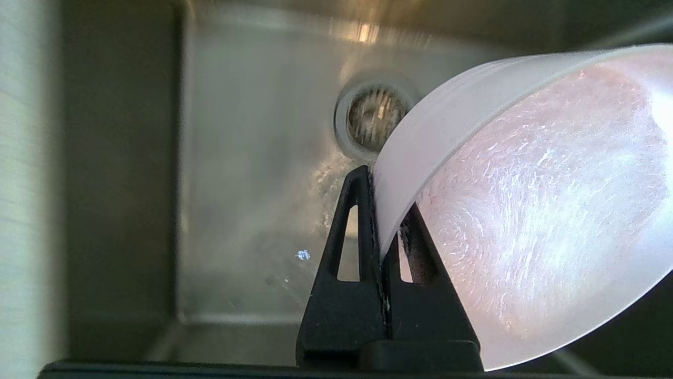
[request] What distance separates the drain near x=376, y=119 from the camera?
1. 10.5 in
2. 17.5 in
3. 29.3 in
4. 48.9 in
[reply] 2
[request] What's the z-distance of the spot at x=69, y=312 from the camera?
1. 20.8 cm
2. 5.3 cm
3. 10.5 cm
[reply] 1
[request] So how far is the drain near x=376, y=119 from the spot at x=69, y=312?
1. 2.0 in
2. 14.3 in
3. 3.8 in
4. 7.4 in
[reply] 2
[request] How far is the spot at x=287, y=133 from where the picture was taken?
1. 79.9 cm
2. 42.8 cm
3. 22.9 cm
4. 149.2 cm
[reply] 2
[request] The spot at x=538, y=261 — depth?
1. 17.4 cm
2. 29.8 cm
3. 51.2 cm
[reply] 1
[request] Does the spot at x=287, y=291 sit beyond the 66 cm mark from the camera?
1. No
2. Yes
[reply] 1
